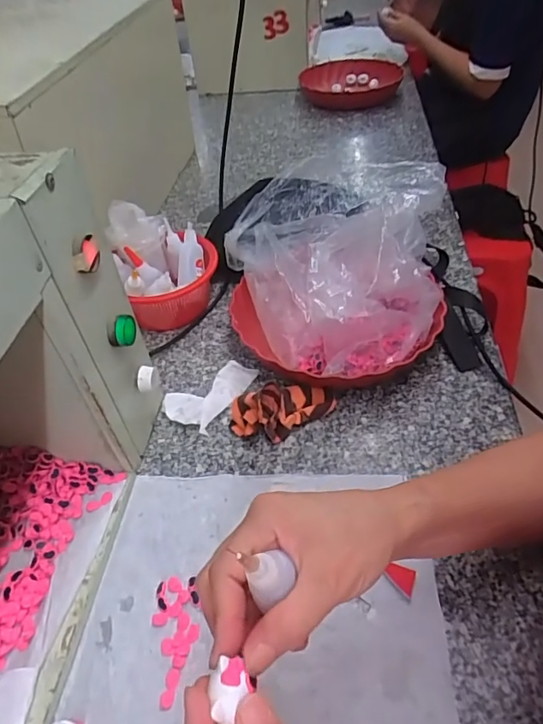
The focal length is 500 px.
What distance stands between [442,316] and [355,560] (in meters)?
0.373

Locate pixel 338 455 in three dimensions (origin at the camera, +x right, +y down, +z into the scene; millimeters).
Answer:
(67, 93, 496)

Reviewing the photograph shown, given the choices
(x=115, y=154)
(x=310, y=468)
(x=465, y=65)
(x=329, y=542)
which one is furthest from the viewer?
(x=465, y=65)

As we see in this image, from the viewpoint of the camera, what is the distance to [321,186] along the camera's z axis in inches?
26.78

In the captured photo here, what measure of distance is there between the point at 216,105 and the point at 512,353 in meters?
0.967

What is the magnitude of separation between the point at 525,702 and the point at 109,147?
3.662ft

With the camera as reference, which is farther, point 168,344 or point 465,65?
point 465,65

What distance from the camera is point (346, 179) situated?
70.5 cm

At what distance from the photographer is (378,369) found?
21.11 inches

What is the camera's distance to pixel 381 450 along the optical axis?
49.5 cm

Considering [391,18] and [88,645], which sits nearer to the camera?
[88,645]

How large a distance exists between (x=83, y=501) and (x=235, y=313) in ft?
0.857

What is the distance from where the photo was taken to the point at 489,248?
1145 millimetres

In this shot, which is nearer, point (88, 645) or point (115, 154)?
point (88, 645)

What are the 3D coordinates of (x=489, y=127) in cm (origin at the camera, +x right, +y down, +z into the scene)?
(58.2, -62.8, 132.8)

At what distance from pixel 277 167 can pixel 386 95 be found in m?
0.365

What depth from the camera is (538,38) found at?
1.225 metres

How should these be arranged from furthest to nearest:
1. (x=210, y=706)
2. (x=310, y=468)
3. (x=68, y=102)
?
(x=68, y=102), (x=310, y=468), (x=210, y=706)

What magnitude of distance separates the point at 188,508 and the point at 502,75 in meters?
1.306

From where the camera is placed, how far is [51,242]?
0.336 metres

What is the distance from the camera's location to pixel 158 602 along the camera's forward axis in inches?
16.00

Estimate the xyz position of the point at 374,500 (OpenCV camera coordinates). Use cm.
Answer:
(5.8, 7.8, 28.1)

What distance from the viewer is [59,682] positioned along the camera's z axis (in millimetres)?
366
